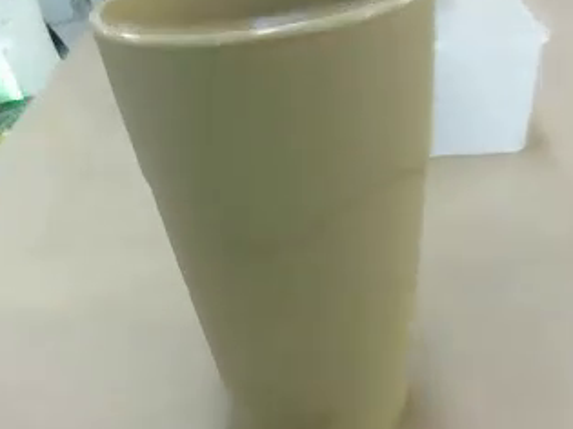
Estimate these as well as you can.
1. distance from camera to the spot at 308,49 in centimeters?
approximately 12.6 centimeters
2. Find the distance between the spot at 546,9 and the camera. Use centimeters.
approximately 58.3 centimeters
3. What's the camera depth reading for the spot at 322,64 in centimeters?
approximately 12.8 centimeters
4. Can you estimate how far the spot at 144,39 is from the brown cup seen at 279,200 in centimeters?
approximately 4.6 centimeters
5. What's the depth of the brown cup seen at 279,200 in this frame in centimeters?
approximately 14.8 centimeters
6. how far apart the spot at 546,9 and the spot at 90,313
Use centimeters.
approximately 50.6 centimeters
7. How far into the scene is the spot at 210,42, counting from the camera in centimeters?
approximately 12.4 centimeters
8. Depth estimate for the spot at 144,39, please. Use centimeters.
approximately 12.9 centimeters
